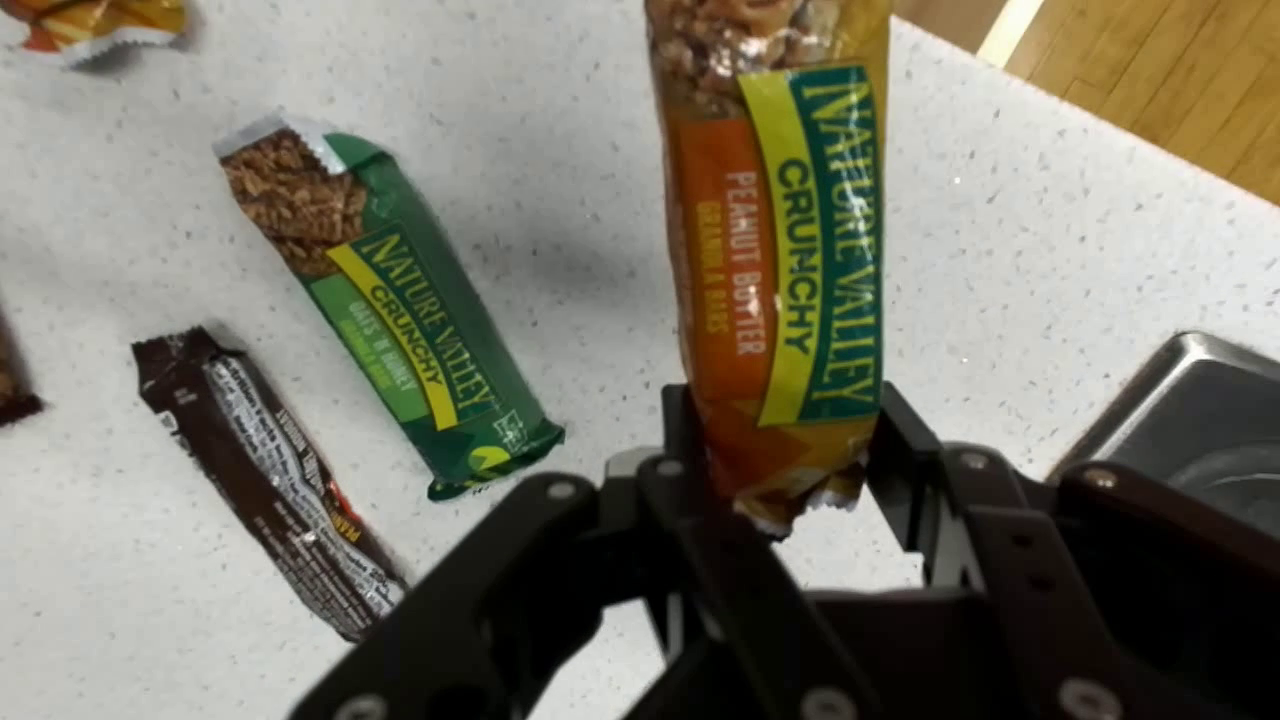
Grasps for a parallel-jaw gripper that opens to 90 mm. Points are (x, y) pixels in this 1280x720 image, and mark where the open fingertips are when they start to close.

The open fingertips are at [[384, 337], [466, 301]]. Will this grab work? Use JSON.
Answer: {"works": false, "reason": "too_narrow"}

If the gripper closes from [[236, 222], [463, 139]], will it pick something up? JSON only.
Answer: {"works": false, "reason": "off_balance"}

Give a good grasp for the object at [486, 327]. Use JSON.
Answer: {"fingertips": [[324, 365], [531, 270]]}

